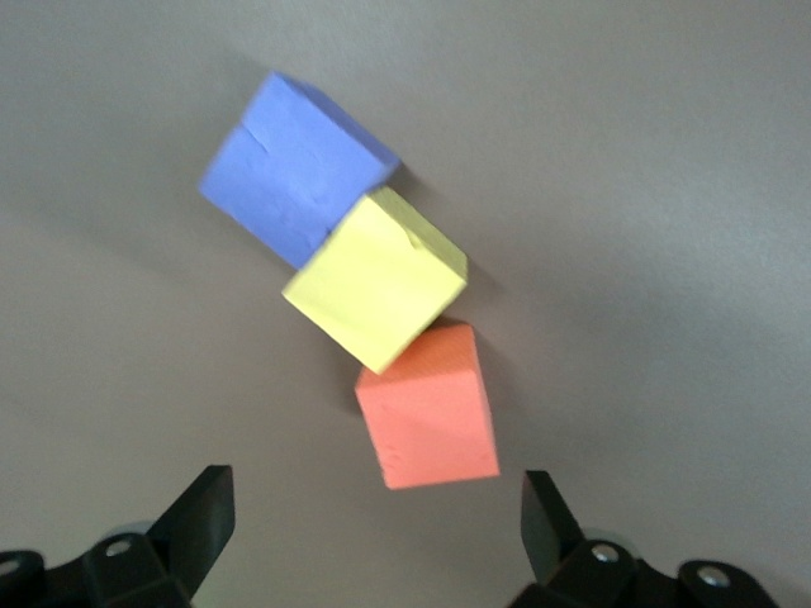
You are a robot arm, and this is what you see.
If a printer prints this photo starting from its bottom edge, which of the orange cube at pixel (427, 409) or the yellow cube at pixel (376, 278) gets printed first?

The orange cube

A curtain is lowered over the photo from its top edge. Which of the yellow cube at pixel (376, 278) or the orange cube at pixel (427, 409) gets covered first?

The yellow cube

